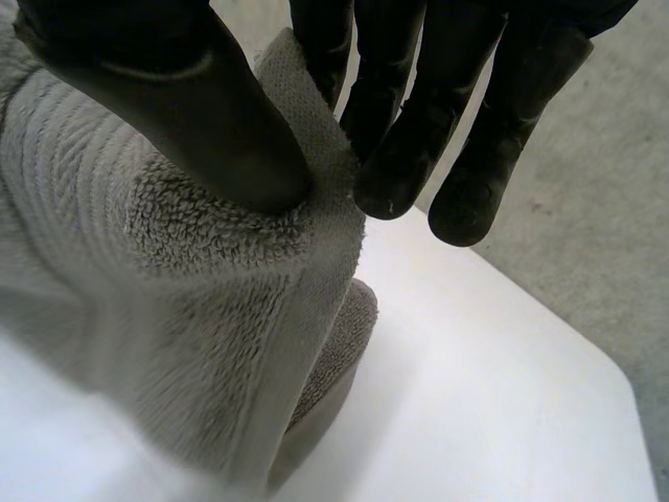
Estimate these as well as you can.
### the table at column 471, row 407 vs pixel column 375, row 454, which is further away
I think the table at column 471, row 407.

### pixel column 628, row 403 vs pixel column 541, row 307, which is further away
I think pixel column 541, row 307.

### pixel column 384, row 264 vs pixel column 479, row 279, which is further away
I think pixel column 479, row 279.

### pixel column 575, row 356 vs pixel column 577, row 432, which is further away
I think pixel column 575, row 356.

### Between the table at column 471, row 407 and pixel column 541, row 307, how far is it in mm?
Roughly 320mm in a straight line.

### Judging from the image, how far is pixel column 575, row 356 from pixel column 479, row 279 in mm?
They're about 149mm apart.

